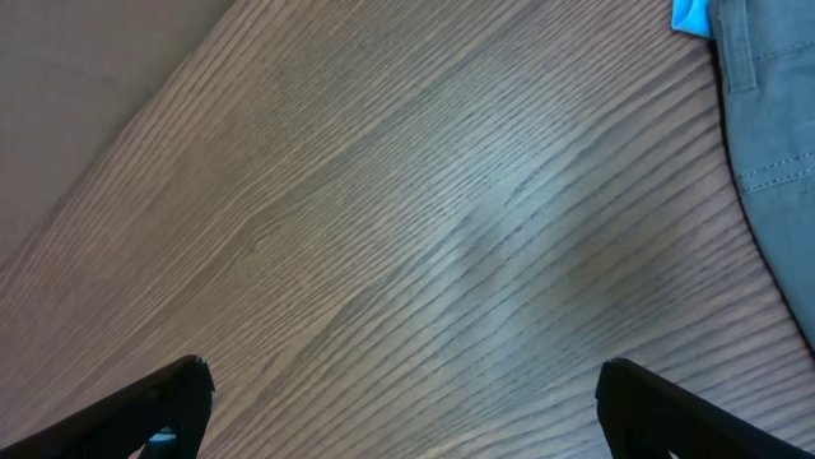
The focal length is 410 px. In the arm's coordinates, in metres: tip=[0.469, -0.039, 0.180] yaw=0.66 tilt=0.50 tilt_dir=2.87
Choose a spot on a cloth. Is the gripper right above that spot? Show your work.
Cloth: at (689, 21)
Where the gripper would land: (493, 272)
Error right in the image ≈ 0.106 m
Error up in the image ≈ 0.146 m
Image right, in the arm's axes = (cos(yaw), sin(yaw)) = (cos(0.66), sin(0.66)) = (0.790, 0.613)
Image up, in the arm's axes = (-sin(yaw), cos(yaw)) = (-0.613, 0.790)
Move = error right × image right + error up × image up = 0.106 × (0.790, 0.613) + 0.146 × (-0.613, 0.790) = (-0.006, 0.180) m
New position = tip + move = (0.469, -0.039) + (-0.006, 0.180) = (0.463, 0.141) m
Length of the move = √((-0.006)² + 0.180²) = 0.180 m
Lined up (within 0.02 m)? 0.180 ≥ 0.02, so no
